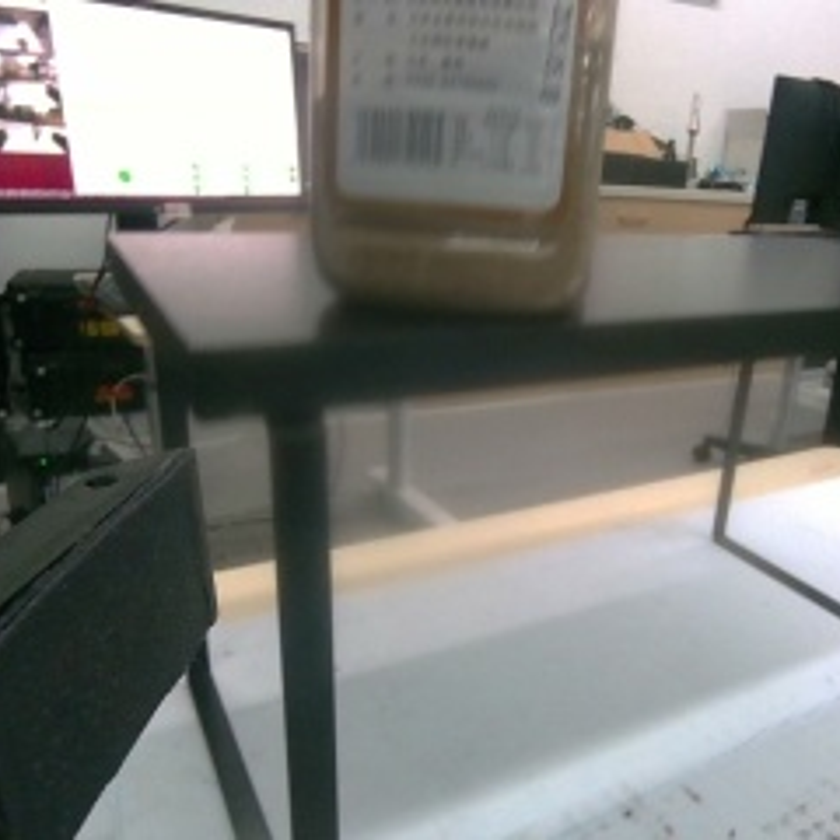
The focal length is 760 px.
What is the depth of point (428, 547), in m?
0.51
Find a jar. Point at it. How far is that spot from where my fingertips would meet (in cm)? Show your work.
Where the fingertips would meet: pixel (565, 471), depth ≈ 11.4 cm
Jar: pixel (460, 159), depth ≈ 16.6 cm
Forward = object depth - fingertip depth = 16.6 - 11.4 = 5.2 cm
Right of the fingertips ≈ -1.9 cm
Down from the fingertips ≈ -6.5 cm
Straight-line distance = sqrt(forward^2 + right^2 + down^2) = sqrt(5.2^2 + (-1.9)^2 + (-6.5)^2) = 8.5 cm
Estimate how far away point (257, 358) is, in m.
0.14
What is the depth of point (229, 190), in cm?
146.5
